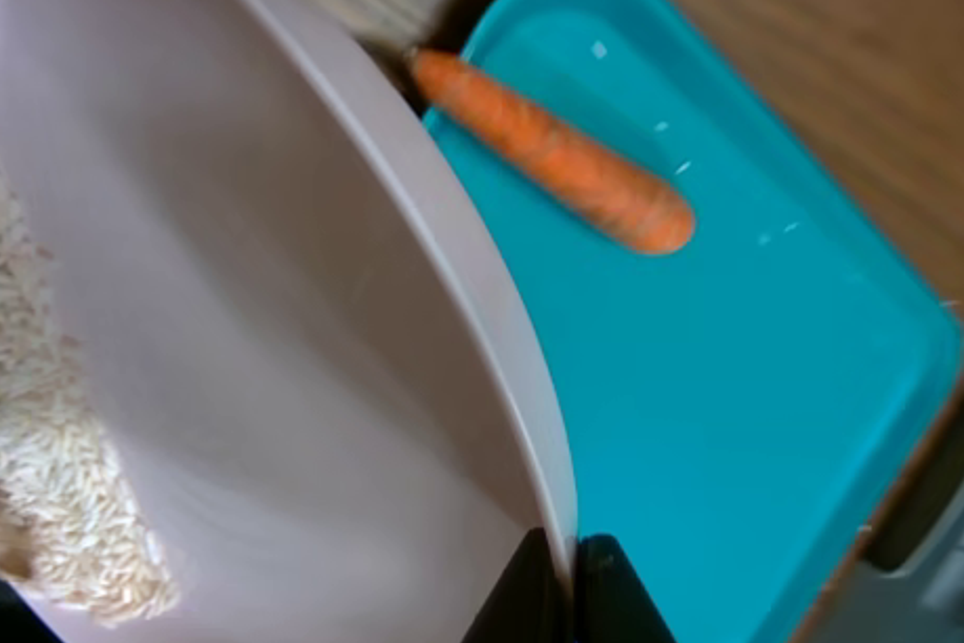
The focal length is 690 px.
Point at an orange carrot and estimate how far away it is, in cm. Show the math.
Location: (599, 183)
Edges: (532, 179), (566, 122)
Span in the image = √((566 - 532)² + (179 - 122)²) = 66 px
Physical span ≈ 2.1 cm
Distance from the camera = focal length · physical span / span in the image = 690 · 2.1 / 66 = 22.0 cm
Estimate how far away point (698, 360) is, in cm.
33.4
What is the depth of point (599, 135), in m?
0.25
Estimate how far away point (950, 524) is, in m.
0.50
